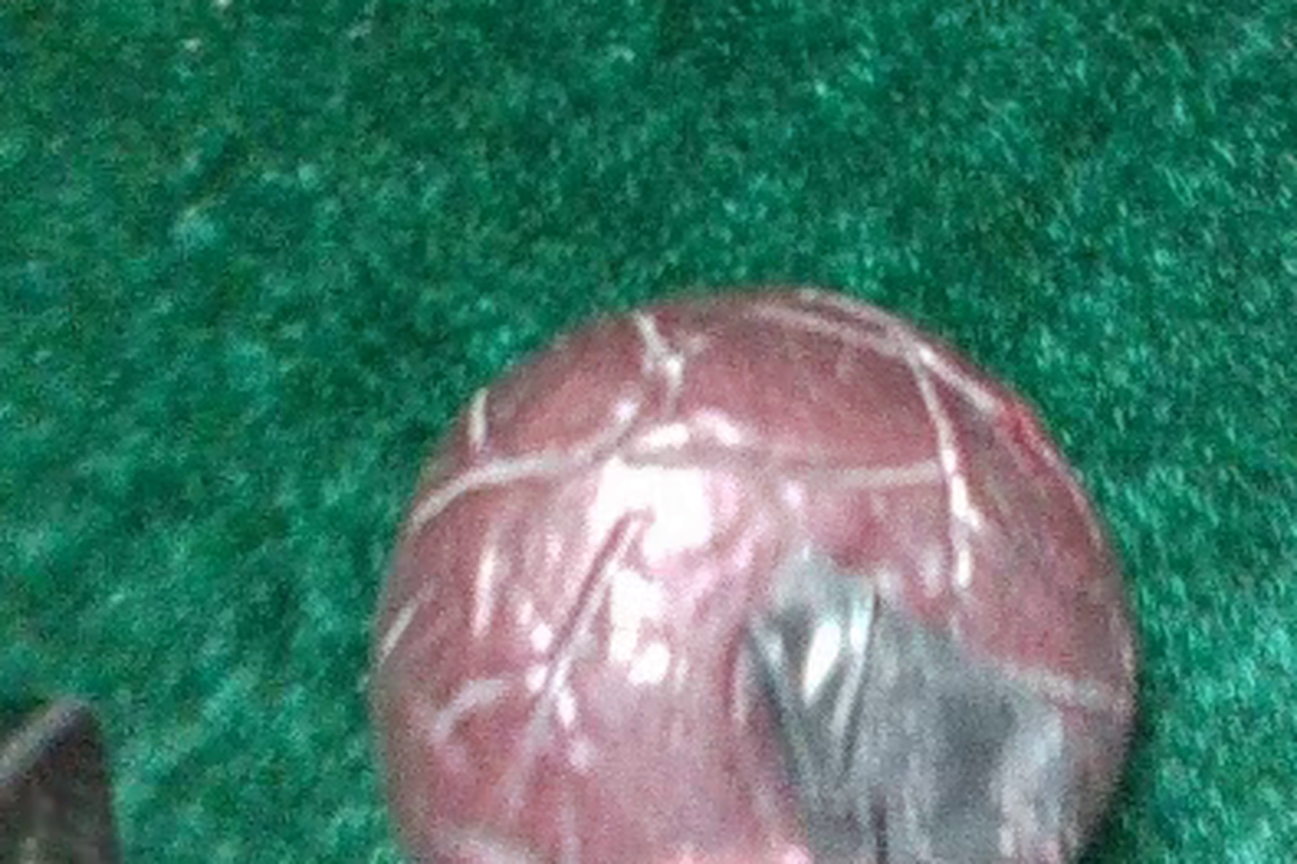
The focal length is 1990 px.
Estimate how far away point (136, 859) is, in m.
0.190
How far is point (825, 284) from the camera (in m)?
0.193
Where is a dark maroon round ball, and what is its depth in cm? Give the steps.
Pixel: (753, 698)
Opposite edges: (383, 753), (1124, 605)
Span in pixels = √((1124 - 383)² + (753 - 605)²) = 756 px
True span ≈ 5.6 cm
Depth = focal length · true span / span in pixels = 1990 · 5.6 / 756 = 14.7 cm
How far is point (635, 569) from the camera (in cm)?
13.9
